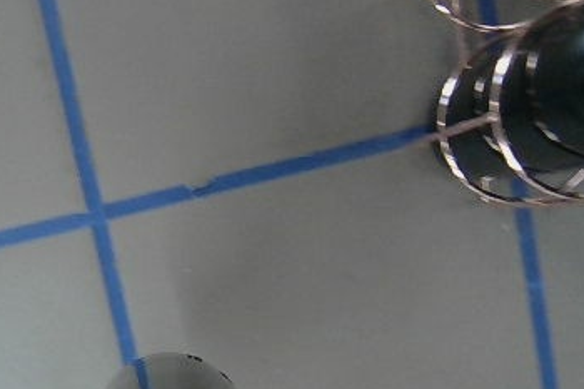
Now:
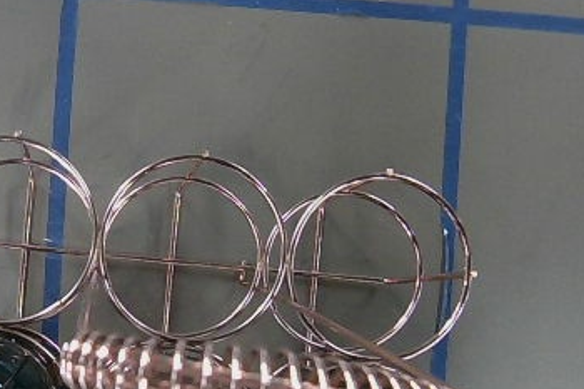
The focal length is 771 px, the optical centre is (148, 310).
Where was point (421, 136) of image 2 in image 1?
out of view
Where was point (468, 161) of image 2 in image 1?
out of view
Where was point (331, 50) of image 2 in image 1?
out of view
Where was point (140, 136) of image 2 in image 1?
out of view
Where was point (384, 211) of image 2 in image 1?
out of view
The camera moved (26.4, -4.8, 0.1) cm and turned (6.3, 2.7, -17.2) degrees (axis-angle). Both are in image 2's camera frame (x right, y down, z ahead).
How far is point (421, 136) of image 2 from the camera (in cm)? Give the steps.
Match in image 1: out of view, so can't triangulate
Depth by eye ≈ 47.1 cm
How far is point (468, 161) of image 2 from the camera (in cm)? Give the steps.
Match in image 1: out of view, so can't triangulate
Depth by eye ≈ 47.2 cm
